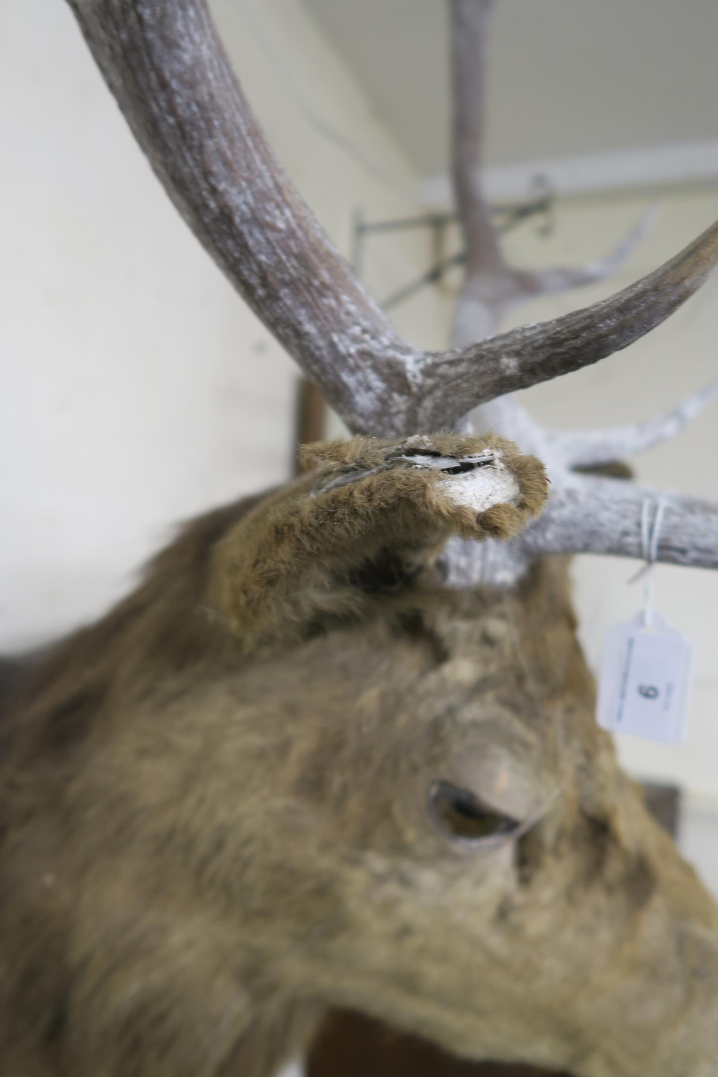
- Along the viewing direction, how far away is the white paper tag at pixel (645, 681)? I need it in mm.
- The camera is 369mm from the white paper tag at pixel (645, 681).
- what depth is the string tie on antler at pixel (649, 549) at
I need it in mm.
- Close to 358mm.
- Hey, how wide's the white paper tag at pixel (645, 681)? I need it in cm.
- Approximately 3.8cm.
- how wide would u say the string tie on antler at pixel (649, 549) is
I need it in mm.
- Probably around 6mm.
